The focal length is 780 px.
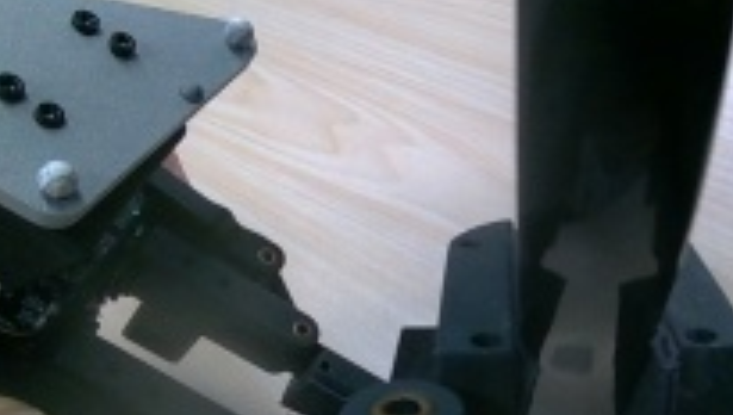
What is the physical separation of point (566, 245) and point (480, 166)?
0.260m

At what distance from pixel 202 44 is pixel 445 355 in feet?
0.338

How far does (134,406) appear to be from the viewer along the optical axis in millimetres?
177

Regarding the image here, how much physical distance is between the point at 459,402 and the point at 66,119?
3.90 inches

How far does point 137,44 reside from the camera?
15.5 cm

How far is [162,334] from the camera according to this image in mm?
227

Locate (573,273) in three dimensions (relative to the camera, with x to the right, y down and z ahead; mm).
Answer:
(19, 6, 67)

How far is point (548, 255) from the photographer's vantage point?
0.067 metres

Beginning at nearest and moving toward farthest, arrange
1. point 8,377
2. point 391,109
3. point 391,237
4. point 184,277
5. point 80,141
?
point 80,141 → point 8,377 → point 184,277 → point 391,237 → point 391,109

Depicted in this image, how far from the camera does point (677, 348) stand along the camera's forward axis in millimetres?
75

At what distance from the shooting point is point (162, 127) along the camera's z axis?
15.1 cm

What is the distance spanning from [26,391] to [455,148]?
20.9 cm

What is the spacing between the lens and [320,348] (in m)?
0.212

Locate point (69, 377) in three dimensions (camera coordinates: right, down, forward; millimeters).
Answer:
(-61, 36, 174)

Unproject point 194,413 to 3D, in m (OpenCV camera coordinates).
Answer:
(-0.038, 0.047, 0.183)

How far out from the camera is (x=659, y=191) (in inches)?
2.37

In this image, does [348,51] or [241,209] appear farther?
[348,51]

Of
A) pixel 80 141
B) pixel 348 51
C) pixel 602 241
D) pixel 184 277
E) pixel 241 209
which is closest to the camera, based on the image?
pixel 602 241

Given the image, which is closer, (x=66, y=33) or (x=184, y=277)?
(x=66, y=33)

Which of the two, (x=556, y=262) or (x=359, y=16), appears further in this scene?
(x=359, y=16)

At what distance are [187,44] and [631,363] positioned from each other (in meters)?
0.113

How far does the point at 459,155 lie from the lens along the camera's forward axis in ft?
1.091

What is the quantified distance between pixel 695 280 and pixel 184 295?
0.145 meters
